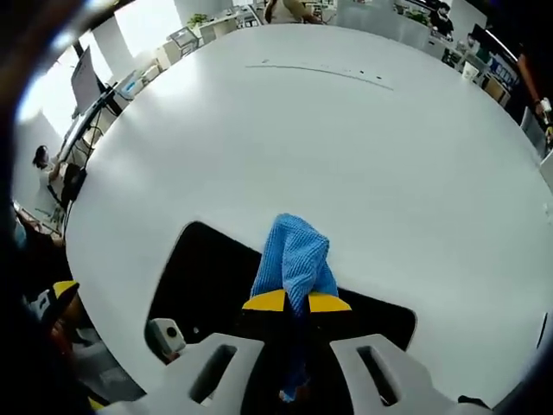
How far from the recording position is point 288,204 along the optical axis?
161 mm

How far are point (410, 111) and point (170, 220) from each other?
0.366 meters

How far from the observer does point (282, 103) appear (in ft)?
0.714

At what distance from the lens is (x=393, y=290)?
12.5 cm

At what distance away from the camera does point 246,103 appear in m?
0.225

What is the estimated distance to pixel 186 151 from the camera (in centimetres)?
20.0

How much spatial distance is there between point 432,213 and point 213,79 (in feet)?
1.375

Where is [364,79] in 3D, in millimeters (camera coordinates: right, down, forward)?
(139, -233, 241)

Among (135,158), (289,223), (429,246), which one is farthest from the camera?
(135,158)

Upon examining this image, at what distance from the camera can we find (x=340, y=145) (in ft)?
0.600

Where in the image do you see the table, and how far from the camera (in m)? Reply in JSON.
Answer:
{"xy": [345, 147], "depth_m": 0.182}

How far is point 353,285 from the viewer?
13.1 cm

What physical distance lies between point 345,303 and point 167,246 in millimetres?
169

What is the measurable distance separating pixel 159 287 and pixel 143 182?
5.65 inches

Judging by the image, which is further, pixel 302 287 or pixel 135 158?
pixel 135 158

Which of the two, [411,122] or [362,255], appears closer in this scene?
[362,255]

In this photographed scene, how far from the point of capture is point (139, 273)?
0.476 feet

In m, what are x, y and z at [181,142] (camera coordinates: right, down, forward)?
(-0.145, -0.094, 0.208)
